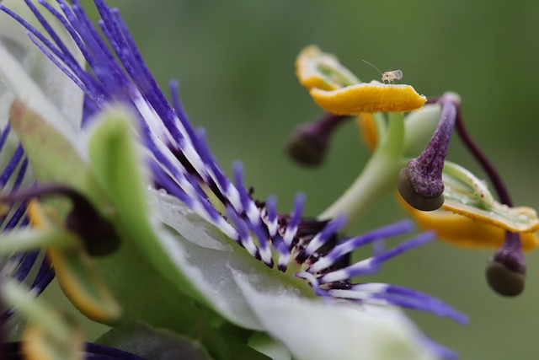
length (the yellow pollen sac at <369, 99>) ... 1.1 cm
